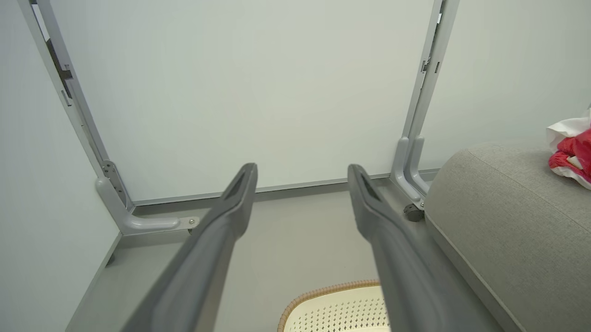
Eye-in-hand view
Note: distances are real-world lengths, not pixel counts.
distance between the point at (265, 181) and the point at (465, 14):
81 centimetres.
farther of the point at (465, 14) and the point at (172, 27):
The point at (465, 14).
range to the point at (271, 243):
70 centimetres.
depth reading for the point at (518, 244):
40 centimetres.
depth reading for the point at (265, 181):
79 centimetres.
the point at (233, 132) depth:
68 centimetres.
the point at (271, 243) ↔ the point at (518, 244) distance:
58 centimetres.
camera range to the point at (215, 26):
54 centimetres.
